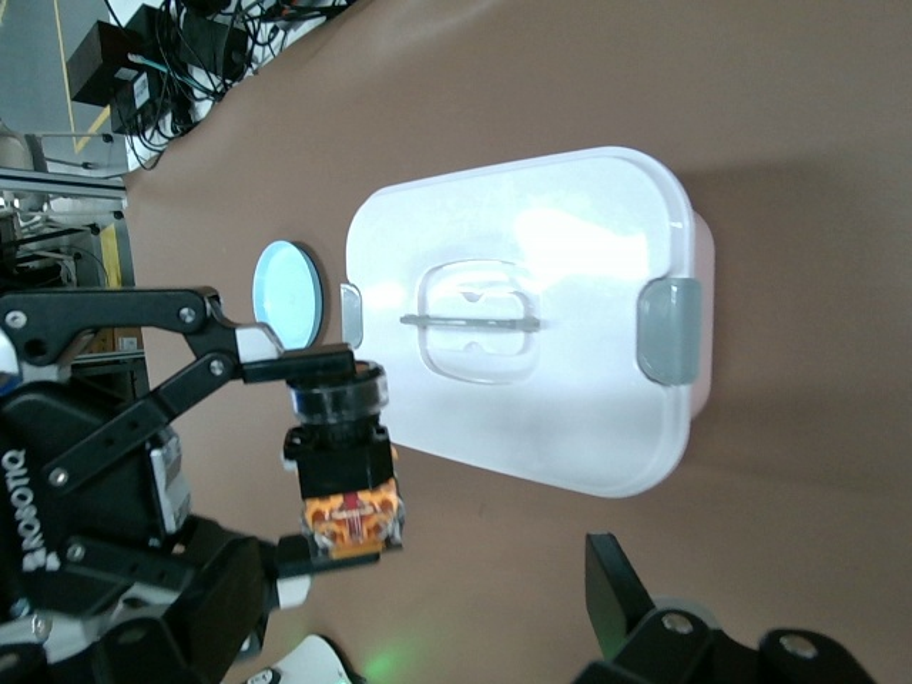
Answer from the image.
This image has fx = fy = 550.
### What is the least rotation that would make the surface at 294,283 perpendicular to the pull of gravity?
1°

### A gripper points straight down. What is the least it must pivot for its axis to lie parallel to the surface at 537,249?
89°

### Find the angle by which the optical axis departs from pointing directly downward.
41°

